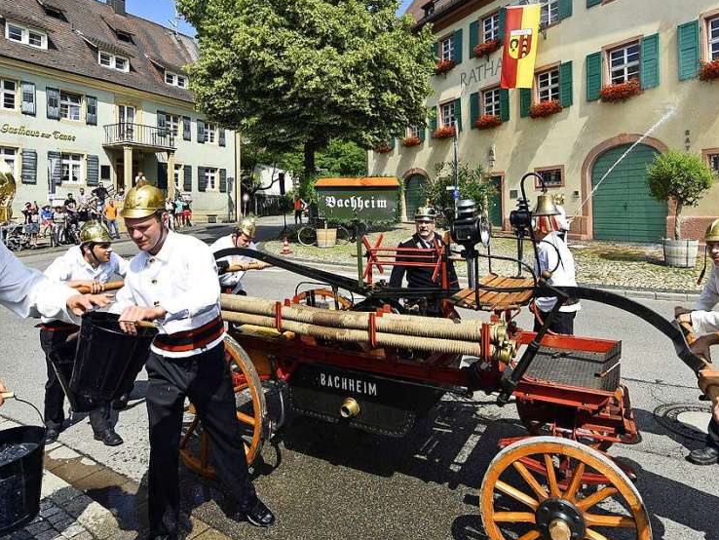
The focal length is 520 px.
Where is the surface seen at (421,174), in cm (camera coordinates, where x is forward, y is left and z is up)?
(2351, -285, 437)

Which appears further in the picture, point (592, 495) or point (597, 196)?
point (597, 196)

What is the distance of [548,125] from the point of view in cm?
1715

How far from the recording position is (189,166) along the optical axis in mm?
32270

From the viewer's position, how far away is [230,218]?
35205 millimetres

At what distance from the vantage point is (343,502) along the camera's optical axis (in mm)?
3206

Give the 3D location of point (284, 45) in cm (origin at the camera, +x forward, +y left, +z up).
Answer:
(1554, 222, 678)

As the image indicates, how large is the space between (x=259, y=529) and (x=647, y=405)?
3.31 meters

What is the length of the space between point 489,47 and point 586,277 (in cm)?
1218

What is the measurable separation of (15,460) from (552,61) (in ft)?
60.8

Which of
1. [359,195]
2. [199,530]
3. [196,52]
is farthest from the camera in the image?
[196,52]

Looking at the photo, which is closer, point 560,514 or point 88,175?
point 560,514

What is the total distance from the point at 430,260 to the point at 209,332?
8.50ft

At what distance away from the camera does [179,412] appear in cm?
283

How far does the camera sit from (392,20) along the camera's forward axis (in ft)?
56.7

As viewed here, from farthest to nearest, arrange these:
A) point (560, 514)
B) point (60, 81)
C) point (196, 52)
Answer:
1. point (196, 52)
2. point (60, 81)
3. point (560, 514)

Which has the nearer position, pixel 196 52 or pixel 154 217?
pixel 154 217

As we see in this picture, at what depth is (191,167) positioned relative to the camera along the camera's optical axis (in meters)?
32.4

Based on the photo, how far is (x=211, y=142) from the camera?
33816 millimetres

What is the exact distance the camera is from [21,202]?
24345 mm

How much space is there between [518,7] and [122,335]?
59.6 ft

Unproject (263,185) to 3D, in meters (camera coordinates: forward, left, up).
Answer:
(54.03, 9.68, 8.72)

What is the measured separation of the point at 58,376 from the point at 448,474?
115 inches
